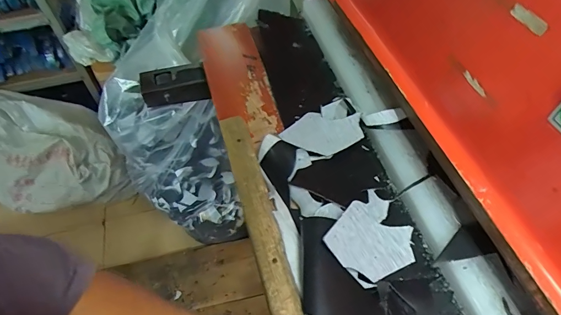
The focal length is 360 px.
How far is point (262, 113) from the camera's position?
622 mm

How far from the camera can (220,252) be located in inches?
55.20

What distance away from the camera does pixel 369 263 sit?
0.46 metres

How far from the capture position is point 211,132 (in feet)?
3.43

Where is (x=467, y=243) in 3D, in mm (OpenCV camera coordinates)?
(241, 111, 461)

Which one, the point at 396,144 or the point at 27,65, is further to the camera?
the point at 27,65

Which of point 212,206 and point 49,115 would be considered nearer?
point 212,206

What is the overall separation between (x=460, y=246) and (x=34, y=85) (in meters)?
1.52

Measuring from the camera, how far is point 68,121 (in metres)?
1.43

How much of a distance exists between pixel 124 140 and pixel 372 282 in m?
0.74

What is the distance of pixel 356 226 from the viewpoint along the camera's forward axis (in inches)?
18.99

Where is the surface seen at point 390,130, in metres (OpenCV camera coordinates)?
(0.178, -0.043, 0.578)

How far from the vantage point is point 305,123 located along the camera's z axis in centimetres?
61.7

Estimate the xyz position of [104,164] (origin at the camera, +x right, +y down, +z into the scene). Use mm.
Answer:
(-670, 26, 1362)

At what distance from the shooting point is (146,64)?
92.8 centimetres

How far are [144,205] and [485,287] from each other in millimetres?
1409

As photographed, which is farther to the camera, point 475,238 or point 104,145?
point 104,145

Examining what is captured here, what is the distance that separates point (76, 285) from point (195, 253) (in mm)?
1085

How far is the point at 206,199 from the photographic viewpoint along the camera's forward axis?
1.20 metres

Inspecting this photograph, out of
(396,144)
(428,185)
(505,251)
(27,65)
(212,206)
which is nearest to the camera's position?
(505,251)

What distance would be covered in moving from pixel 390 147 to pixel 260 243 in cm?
27.0

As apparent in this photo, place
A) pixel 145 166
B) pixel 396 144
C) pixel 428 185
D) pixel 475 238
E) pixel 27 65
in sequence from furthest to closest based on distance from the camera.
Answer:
pixel 27 65 → pixel 145 166 → pixel 396 144 → pixel 428 185 → pixel 475 238

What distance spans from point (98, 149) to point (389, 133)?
1217 mm
